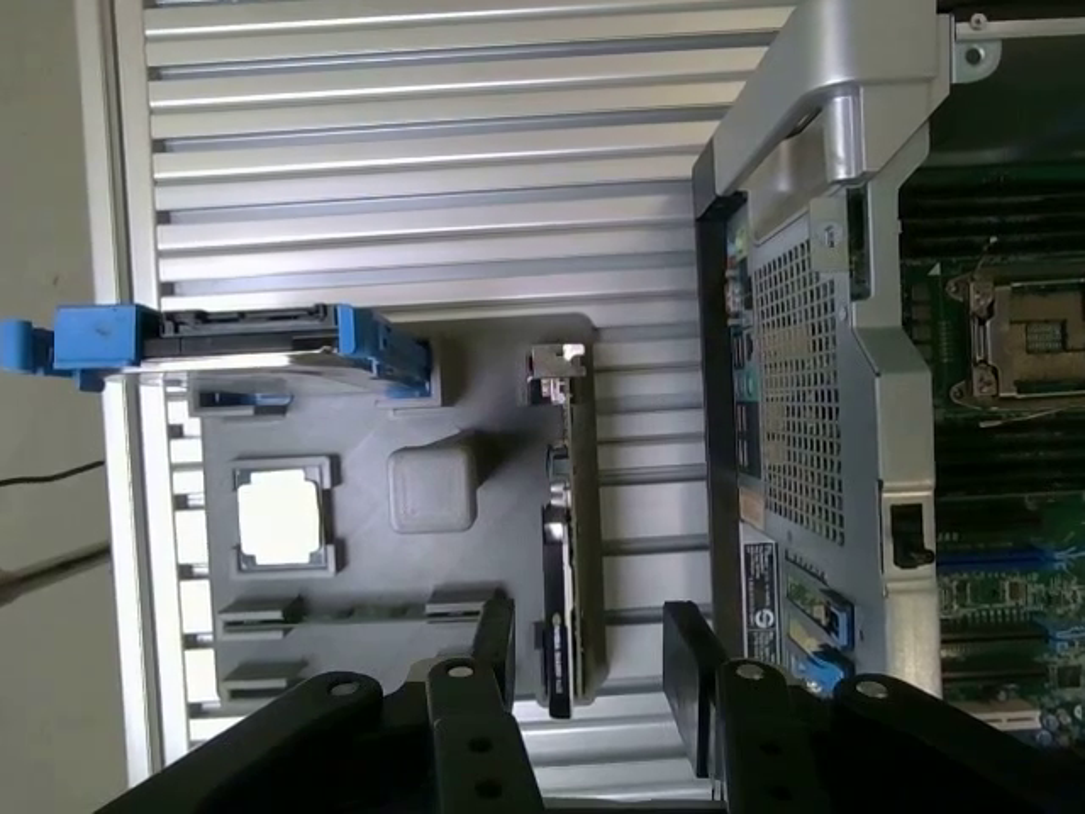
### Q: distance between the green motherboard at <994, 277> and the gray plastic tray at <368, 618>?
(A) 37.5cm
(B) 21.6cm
A

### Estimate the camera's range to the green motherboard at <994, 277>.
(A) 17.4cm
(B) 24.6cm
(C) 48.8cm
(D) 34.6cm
D

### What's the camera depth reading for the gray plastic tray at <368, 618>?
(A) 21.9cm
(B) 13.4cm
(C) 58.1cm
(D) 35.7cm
D

